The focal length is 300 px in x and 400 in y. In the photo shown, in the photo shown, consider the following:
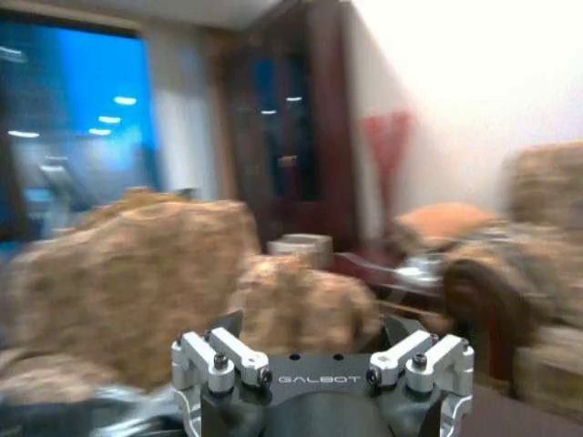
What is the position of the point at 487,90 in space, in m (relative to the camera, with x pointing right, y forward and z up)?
(1.056, 1.619, 0.540)

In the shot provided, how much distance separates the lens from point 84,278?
3.090ft

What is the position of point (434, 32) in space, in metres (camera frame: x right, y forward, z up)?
(0.836, 1.767, 0.850)

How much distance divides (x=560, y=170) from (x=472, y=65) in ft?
2.126

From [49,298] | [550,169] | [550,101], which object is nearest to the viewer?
[49,298]

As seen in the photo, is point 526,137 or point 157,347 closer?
point 157,347

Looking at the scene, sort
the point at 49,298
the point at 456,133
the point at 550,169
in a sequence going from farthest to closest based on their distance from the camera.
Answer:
the point at 456,133, the point at 550,169, the point at 49,298

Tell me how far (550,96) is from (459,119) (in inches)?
15.96

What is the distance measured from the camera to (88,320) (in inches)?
36.89

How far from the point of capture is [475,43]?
1627 millimetres

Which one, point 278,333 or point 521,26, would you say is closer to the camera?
point 278,333

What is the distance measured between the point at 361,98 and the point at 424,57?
47.6cm

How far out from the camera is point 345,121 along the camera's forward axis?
2.156 meters

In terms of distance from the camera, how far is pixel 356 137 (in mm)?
2159

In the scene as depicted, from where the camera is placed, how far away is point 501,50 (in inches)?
61.08

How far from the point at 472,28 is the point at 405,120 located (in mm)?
498

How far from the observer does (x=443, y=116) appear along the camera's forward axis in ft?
5.908

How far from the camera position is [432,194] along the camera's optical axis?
1911mm

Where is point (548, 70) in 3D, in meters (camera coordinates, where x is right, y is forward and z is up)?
(1.233, 1.440, 0.551)

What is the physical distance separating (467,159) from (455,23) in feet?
1.928

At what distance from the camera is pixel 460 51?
168.5 centimetres

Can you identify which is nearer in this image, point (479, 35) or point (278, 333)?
point (278, 333)

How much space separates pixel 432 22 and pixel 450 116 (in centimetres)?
43.9
